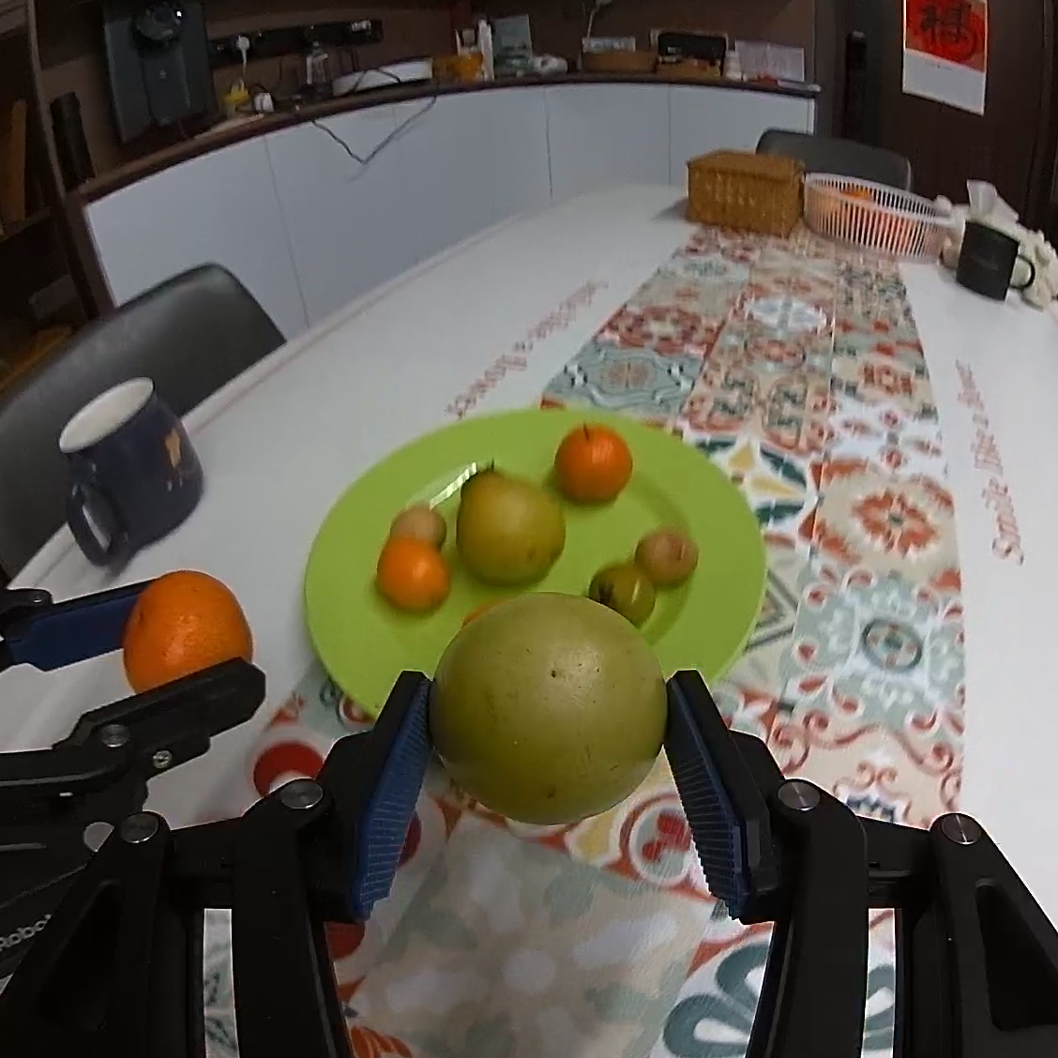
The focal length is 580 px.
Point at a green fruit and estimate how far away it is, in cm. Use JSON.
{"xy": [548, 697], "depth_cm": 9.8}
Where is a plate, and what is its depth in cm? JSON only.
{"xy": [699, 626], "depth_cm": 23.6}
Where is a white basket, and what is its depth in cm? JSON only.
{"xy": [866, 215], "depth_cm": 64.1}
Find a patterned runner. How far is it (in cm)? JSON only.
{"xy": [542, 964], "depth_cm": 15.5}
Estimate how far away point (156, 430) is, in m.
0.30
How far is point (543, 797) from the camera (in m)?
0.10
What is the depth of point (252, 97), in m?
1.00
